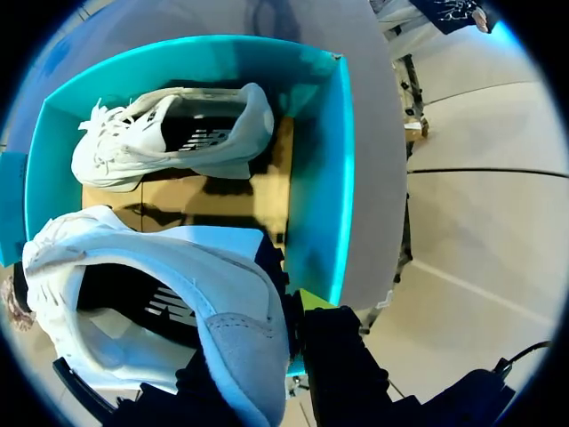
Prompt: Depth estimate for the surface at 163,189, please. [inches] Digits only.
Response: 8.5

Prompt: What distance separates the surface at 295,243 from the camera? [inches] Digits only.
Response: 8.8

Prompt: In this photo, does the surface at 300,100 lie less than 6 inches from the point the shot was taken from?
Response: No.

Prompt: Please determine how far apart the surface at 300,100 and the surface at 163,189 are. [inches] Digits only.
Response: 8.2

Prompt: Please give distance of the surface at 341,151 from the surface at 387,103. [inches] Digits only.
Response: 11.5

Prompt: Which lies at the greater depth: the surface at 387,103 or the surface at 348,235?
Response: surface at 387,103

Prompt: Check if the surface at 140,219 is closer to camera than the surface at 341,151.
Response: No.

